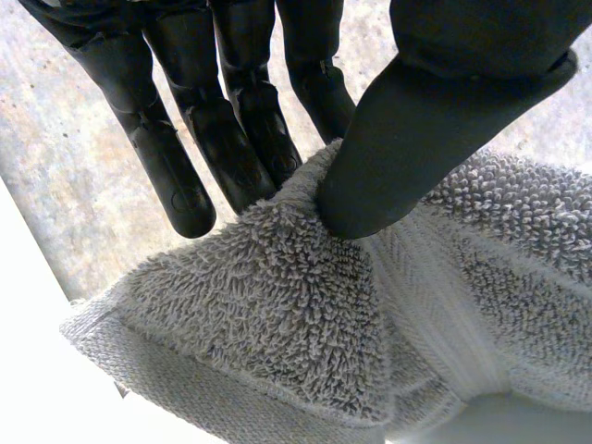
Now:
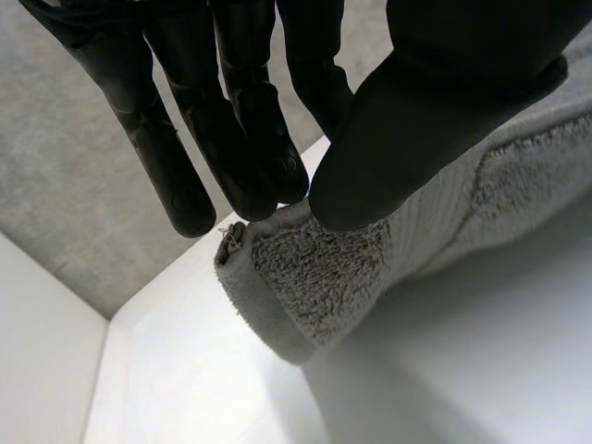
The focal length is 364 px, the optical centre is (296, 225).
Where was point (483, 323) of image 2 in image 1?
out of view
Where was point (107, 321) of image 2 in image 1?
[121, 397]
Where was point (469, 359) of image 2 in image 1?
out of view
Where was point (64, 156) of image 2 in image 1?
[138, 219]
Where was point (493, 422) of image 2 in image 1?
out of view
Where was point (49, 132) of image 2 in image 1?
[133, 194]
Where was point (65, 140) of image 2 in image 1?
[145, 204]
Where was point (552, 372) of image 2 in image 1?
out of view
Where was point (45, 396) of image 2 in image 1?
out of view
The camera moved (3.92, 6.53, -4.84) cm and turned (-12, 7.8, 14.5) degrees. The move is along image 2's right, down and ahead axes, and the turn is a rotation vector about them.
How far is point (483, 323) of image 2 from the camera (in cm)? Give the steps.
Same point in image 1: out of view, so can't triangulate
Depth ≈ 23.8 cm
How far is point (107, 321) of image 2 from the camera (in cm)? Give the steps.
Same point in image 1: (121, 397)
Lens distortion: small
With the camera's turn undone = (121, 397) rotated by (12, -7.8, -14.5) degrees = (114, 362)
Shift in y = 362 − 321 = 41 px
Pixels from centre = 362 − 225 = 137 px
Depth = (focal length × move down − pixels from centre × move ahead) / shift = (364 × 6.53 − 137 × (-4.84)) / 41 = (2376.92 − (-663.08)) / 41 = 3040 / 41 = 74.1 cm
